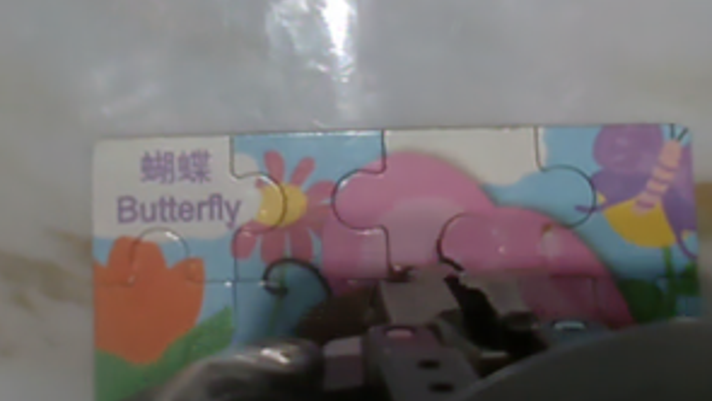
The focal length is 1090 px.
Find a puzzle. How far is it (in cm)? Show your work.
Location: (249, 223)
Endpoints: (94, 273), (695, 248)
Size in the image = sqrt((695 - 94)^2 + (273 - 248)^2) = 602 px
Physical size: about 12.0 cm
Distance from the camera = focal length * physical size / size in the image = 1090 * 12.0 / 602 = 21.7 cm
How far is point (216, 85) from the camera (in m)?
0.226
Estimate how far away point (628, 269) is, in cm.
21.7
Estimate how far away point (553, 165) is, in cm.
22.0
